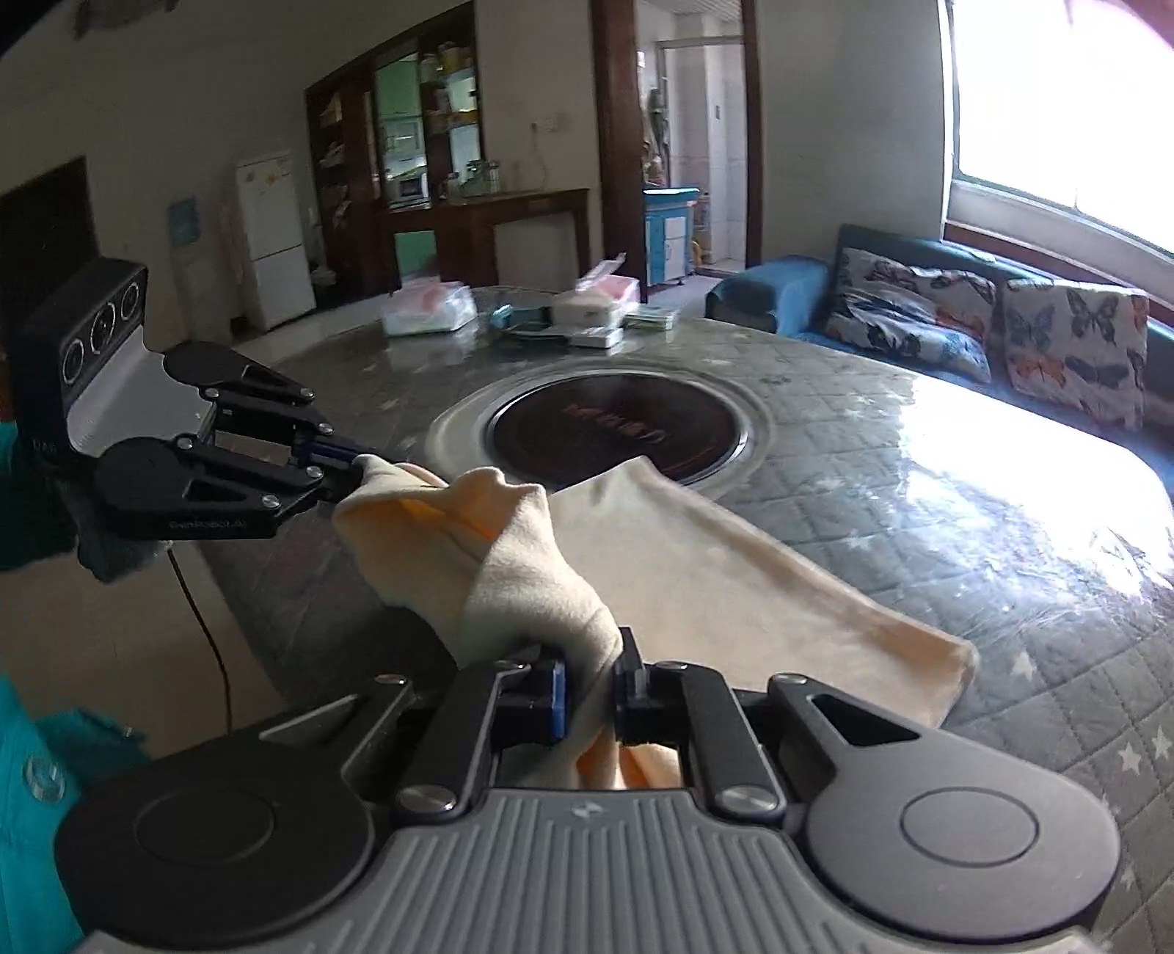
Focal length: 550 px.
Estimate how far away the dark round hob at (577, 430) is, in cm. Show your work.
True span: about 24.3 cm
Endpoints: (486, 434), (743, 423)
Span in pixels = sqrt((743 - 486)^2 + (434 - 423)^2) = 257 px
Distance = focal length * true span / span in pixels = 550 * 24.3 / 257 = 52.0 cm
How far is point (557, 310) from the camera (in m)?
0.70
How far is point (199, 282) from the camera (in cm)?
333.8
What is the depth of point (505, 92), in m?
2.37
